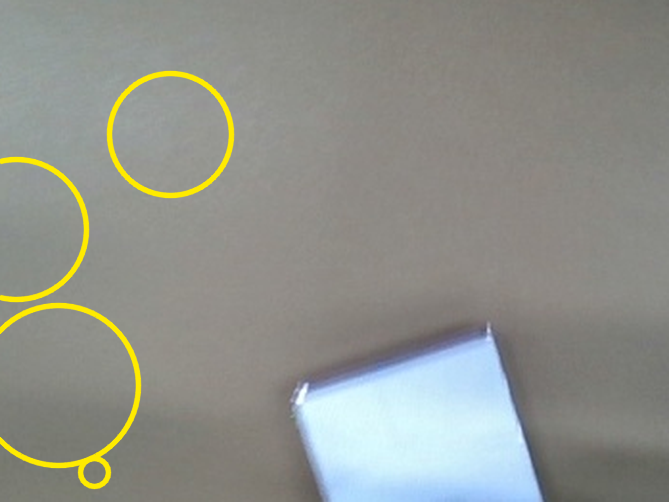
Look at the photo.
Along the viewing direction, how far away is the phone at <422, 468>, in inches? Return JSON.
{"value_in": 10.4}

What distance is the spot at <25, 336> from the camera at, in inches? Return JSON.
{"value_in": 11.4}

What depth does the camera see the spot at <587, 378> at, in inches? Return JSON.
{"value_in": 10.8}

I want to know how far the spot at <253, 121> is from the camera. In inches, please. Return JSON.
{"value_in": 11.0}

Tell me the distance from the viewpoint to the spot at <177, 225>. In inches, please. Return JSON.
{"value_in": 11.1}

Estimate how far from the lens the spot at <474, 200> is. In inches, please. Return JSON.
{"value_in": 10.8}

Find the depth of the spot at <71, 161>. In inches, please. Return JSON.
{"value_in": 11.2}

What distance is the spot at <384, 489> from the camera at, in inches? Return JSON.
{"value_in": 10.5}

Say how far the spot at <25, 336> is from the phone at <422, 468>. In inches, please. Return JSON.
{"value_in": 6.2}

